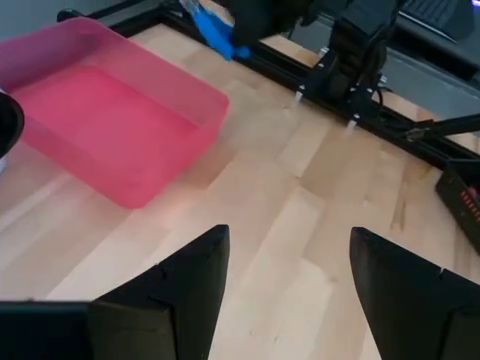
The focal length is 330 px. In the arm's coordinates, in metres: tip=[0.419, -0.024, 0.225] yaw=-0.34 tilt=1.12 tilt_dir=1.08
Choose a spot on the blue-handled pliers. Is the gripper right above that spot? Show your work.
Blue-handled pliers: pixel (213, 29)
Going straight down, the gripper lands: below the image
Gap right in the image ≈ -0.043 m
Gap up in the image ≈ 0.309 m
Image right, in the arm's axes = (cos(yaw), sin(yaw)) = (cos(-0.34), sin(-0.34)) = (0.943, -0.333)
Image up, in the arm's axes = (-sin(yaw), cos(yaw)) = (0.333, 0.943)
Move = gap right × image right + gap up × image up = -0.043 × (0.943, -0.333) + 0.309 × (0.333, 0.943) = (0.062, 0.306) m
New position = tip + move = (0.419, -0.024) + (0.062, 0.306) = (0.481, 0.282) m
Distance to move = √(0.062² + 0.306²) = 0.312 m
Lined up (within 0.02 m)? 0.312 ≥ 0.02, so no
